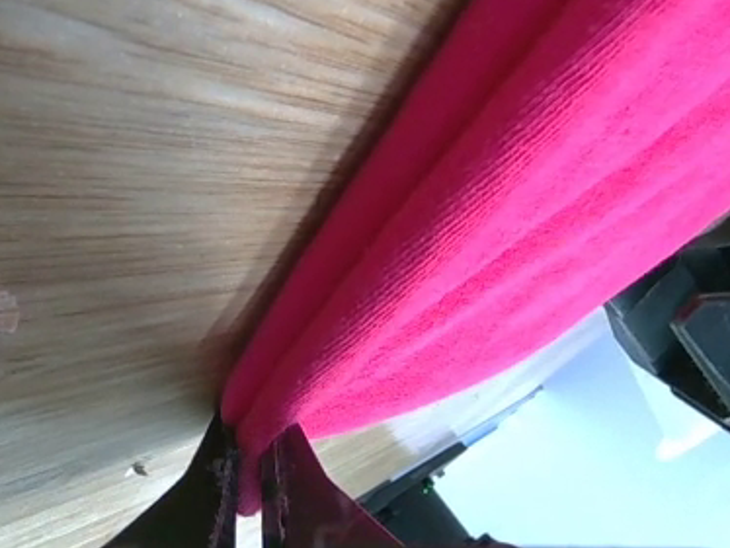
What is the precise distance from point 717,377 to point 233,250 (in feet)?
0.796

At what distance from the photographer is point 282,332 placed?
0.368 feet

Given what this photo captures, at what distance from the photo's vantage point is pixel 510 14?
84 mm

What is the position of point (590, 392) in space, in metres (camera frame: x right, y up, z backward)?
(0.246, -0.132, -0.871)

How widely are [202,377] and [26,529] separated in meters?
0.043

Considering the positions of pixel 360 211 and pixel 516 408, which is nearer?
pixel 360 211

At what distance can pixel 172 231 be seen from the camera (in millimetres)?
79

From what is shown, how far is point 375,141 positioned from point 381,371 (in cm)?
5.8

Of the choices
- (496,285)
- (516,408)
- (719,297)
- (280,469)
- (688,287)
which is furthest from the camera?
(516,408)

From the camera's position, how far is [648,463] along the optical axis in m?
0.848

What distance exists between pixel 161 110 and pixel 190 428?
0.089 metres

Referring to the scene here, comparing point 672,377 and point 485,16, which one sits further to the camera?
point 672,377

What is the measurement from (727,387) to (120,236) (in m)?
0.268

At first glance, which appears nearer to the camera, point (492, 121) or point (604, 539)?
point (492, 121)

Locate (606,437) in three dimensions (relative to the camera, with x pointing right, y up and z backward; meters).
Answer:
(0.263, -0.181, -0.868)

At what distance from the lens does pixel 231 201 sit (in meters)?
0.083

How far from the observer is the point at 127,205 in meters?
0.070

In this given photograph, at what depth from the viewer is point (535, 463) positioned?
90.5 cm

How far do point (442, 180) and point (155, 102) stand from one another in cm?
4.3

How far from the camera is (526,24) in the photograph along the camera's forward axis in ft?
0.279

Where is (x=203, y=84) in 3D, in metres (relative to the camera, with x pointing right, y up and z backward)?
(-0.014, 0.016, -0.064)

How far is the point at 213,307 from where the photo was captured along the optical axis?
0.101 meters

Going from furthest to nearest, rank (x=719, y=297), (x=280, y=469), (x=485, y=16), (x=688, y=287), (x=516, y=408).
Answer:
(x=516, y=408)
(x=688, y=287)
(x=719, y=297)
(x=280, y=469)
(x=485, y=16)
